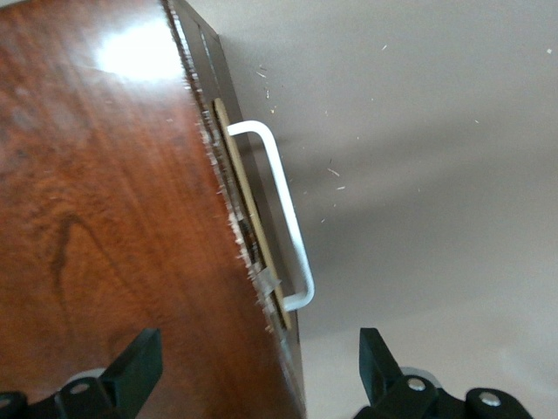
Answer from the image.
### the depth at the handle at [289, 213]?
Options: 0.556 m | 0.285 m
0.285 m

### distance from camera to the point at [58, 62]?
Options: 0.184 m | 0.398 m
0.184 m

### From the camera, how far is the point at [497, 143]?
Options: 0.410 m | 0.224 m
0.410 m

